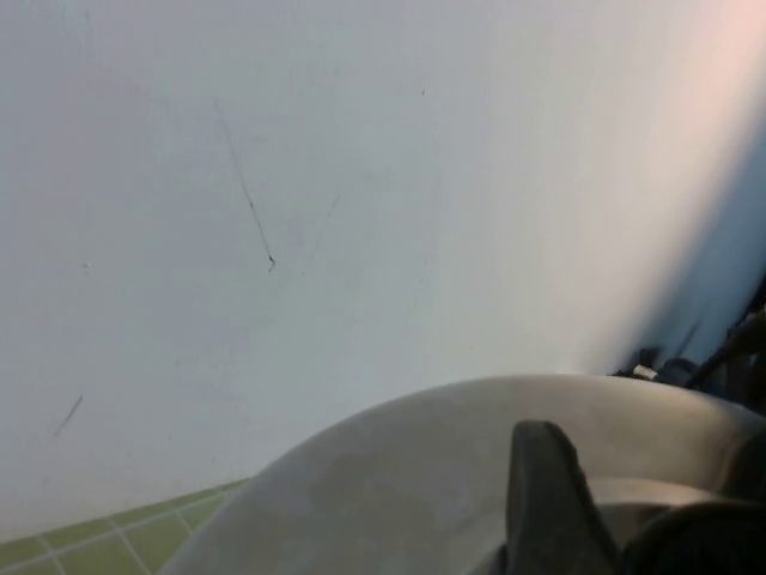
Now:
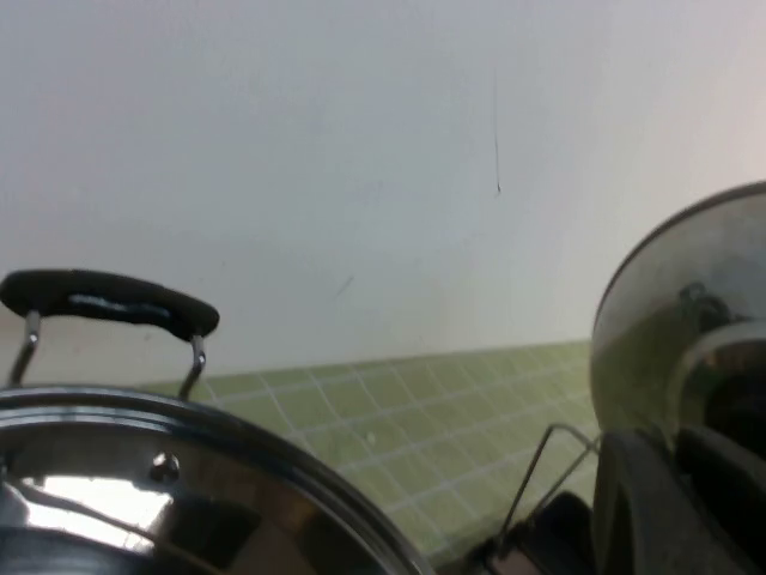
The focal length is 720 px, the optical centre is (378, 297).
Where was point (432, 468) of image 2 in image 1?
out of view
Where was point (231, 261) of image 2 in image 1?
out of view
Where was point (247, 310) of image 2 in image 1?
out of view
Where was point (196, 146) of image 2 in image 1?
out of view
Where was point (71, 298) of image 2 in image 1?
out of view
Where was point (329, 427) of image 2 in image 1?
out of view
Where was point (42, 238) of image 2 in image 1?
out of view
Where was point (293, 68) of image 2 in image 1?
out of view
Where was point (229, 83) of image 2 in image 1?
out of view
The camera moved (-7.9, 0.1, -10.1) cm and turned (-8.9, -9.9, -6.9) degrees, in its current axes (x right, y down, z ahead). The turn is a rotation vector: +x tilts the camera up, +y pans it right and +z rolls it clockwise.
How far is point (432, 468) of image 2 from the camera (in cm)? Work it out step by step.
Same point in image 1: out of view, so can't triangulate
Depth by eye ≈ 61.3 cm
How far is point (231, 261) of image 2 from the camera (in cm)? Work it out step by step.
Same point in image 1: out of view, so can't triangulate
Depth by eye ≈ 46.7 cm
